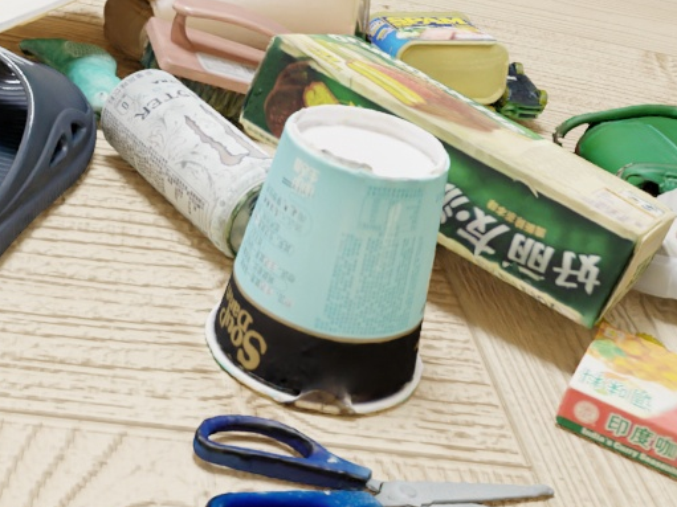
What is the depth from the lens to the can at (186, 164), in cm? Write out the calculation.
Edge pixels: (117, 85), (251, 212)
Real size parallel to the image plane ≈ 10.7 cm
Size in pixels = √((251 - 117)² + (212 - 85)²) = 185 px
Focal length ≈ 1220 px
Distance = focal length × real size / size in pixels = 1220 × 10.7 / 185 = 70.6 cm
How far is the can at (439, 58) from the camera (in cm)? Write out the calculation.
Edge pixels: (372, 17), (505, 90)
Real size parallel to the image plane ≈ 12.1 cm
Size in pixels = √((505 - 372)² + (90 - 17)²) = 152 px
Distance = focal length × real size / size in pixels = 1220 × 12.1 / 152 = 97.1 cm
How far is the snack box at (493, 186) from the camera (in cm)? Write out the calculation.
Edge pixels: (265, 57), (642, 272)
Real size parallel to the image plane ≈ 25.3 cm
Size in pixels = √((642 - 265)² + (272 - 57)²) = 434 px
Distance = focal length × real size / size in pixels = 1220 × 25.3 / 434 = 71.1 cm
